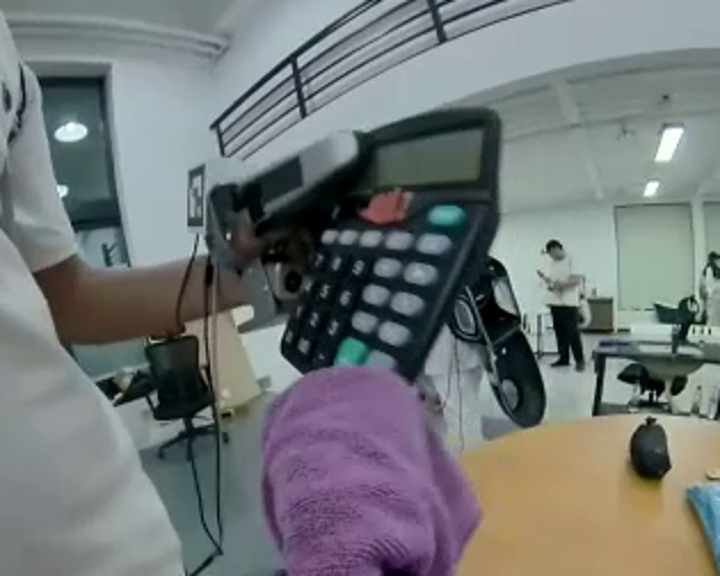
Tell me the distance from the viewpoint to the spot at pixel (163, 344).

Its depth is about 283 cm.

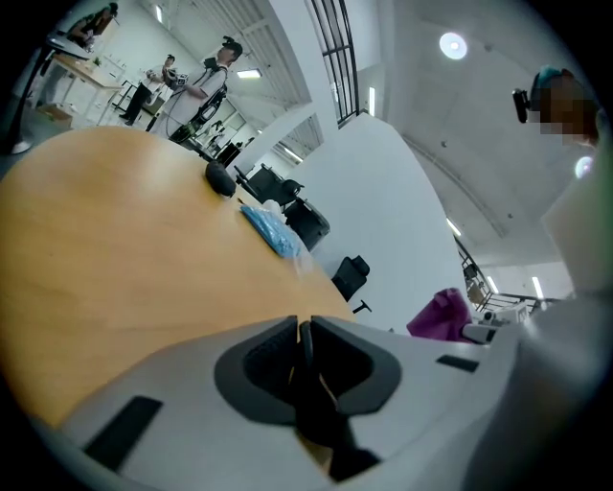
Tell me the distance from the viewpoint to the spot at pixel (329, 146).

Its depth is about 258 cm.

